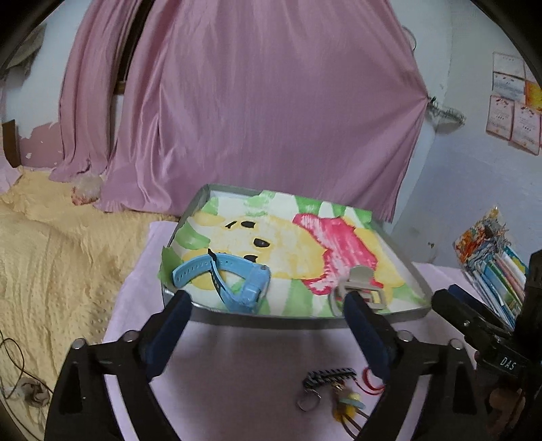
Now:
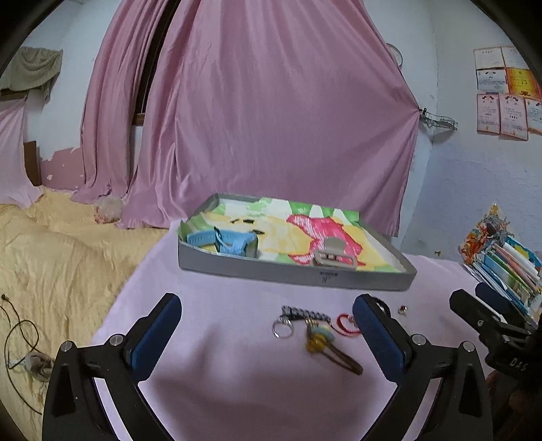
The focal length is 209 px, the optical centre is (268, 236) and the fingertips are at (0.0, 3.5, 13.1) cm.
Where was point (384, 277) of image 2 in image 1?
[409, 313]
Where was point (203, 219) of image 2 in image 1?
[191, 227]
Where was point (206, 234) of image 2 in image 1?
[199, 261]
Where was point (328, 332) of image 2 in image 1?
[358, 402]
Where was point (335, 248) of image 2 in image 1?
[361, 280]
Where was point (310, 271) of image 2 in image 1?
[335, 321]
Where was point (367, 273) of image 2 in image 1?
[395, 314]
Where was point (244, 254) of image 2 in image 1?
[257, 306]
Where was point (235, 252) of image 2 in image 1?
[245, 305]
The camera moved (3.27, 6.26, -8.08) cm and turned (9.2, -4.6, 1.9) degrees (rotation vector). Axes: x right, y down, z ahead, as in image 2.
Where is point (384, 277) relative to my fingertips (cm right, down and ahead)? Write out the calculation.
Match in image 1: (409, 313)
Lens distortion: too large to triangulate
Depth: about 25.0 cm
Right of the camera: about 15.9 cm
Down from the camera: about 5.6 cm
From the fingertips = (right, down, depth) - fingertips = (15.9, 5.6, 25.0) - (0.0, 3.5, 13.1) = (15.9, 2.1, 11.9) cm
Would closing now pinch that exact spot? no
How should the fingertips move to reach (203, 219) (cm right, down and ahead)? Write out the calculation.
Match in image 1: (191, 227)
Lens distortion: small
Without the rotation = (191, 227) rotated by (-9.2, 4.6, -1.9) degrees = (209, 263)
Disparity in y = 263 - 219 = 44 px
Pixels from centre = 263 - 236 = 27 px
Depth = (focal length * move down - pixels from centre * move ahead) / disparity = (209 * 6.26 - 27 * (-8.08)) / 44 = (1308.34 - (-218.16)) / 44 = 1526.5 / 44 = 34.7 cm
Right of the camera: about -11.3 cm
Down from the camera: about -3.0 cm
From the fingertips = (right, down, depth) - fingertips = (-11.3, -3.0, 34.7) - (0.0, 3.5, 13.1) = (-11.3, -6.5, 21.6) cm
Would closing now pinch that exact spot? no
